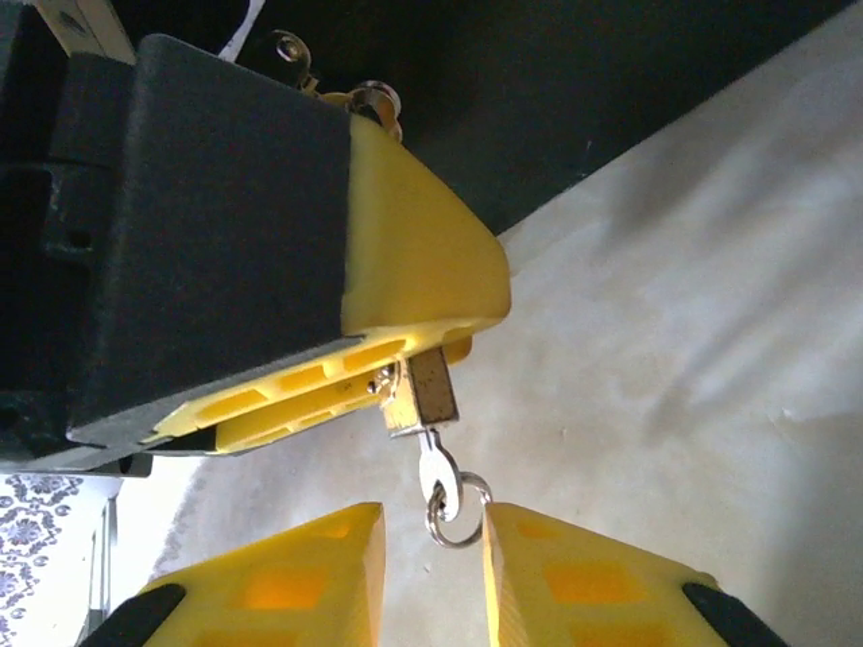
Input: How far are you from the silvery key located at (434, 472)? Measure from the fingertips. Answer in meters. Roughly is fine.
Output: 0.01
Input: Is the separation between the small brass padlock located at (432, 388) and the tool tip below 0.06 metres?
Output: yes
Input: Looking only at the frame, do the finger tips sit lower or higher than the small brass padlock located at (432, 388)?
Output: lower
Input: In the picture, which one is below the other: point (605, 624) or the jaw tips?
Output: point (605, 624)
